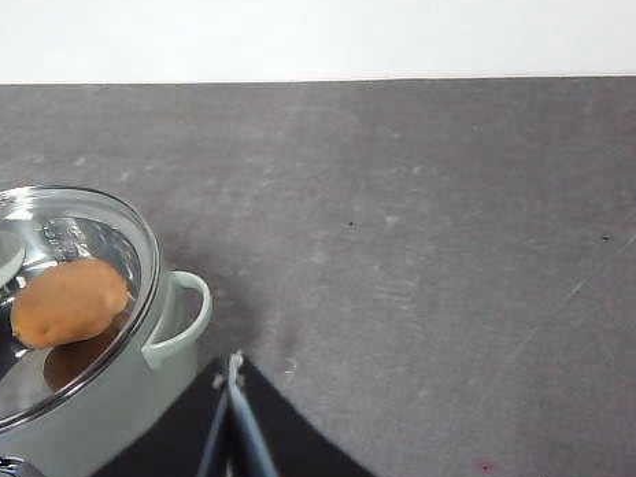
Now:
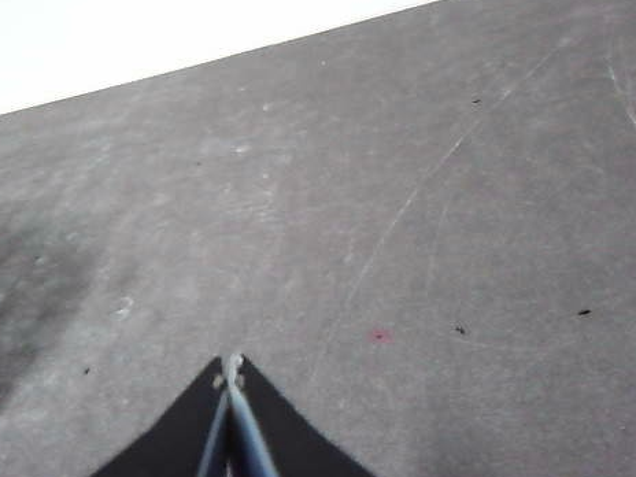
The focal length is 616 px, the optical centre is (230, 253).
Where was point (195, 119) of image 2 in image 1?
[349, 163]
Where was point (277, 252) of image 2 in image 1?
[414, 355]
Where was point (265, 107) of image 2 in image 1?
[415, 170]
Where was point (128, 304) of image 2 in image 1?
[292, 367]
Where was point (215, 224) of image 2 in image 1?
[365, 303]
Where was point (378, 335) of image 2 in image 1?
[485, 465]
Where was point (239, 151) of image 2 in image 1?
[388, 221]
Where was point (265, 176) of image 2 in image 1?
[409, 262]
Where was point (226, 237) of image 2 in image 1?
[374, 323]
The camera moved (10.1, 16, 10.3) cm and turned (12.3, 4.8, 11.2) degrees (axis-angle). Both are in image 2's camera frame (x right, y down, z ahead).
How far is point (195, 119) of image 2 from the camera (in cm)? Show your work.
In image 1: (349, 163)
Lens distortion: small
With the camera's turn undone = (349, 163) rotated by (-12.3, -4.8, -11.2) degrees = (289, 280)
Disparity in y = 280 − 119 = 161 px
Pixels from centre = 280 − 253 = 27 px
Depth = (focal length × move down − pixels from centre × move ahead) ÷ disparity = (616 × 16 − 27 × 10.3) ÷ 161 = (9856 − 278.1) ÷ 161 = 9577.9 ÷ 161 = 59.5 cm
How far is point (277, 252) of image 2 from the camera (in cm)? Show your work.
In image 1: (414, 355)
Lens distortion: small
With the camera's turn undone = (414, 355) rotated by (-12.3, -4.8, -11.2) degrees = (397, 458)
Disparity in y = 458 − 252 = 206 px
Pixels from centre = 458 − 253 = 205 px
Depth = (focal length × move down − pixels from centre × move ahead) ÷ disparity = (616 × 16 − 205 × 10.3) ÷ 206 = (9856 − 2111.5) ÷ 206 = 7744.5 ÷ 206 = 37.6 cm
